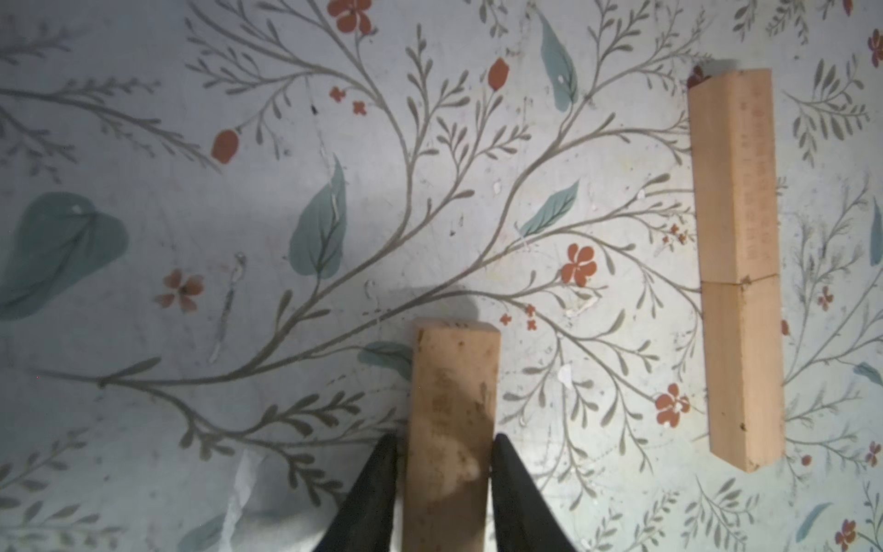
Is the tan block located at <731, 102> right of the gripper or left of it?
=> right
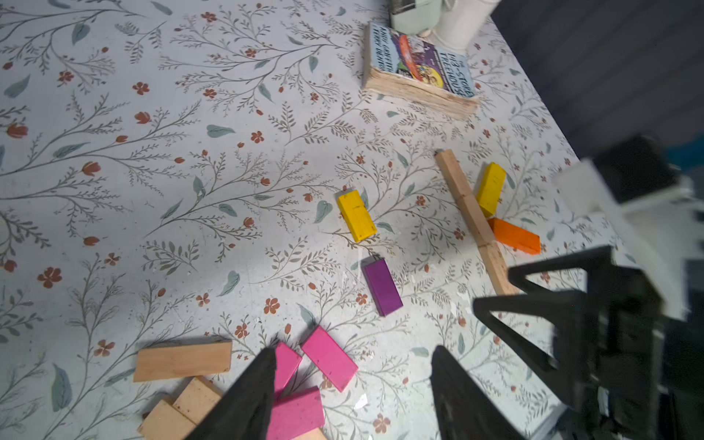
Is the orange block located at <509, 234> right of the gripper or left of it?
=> right
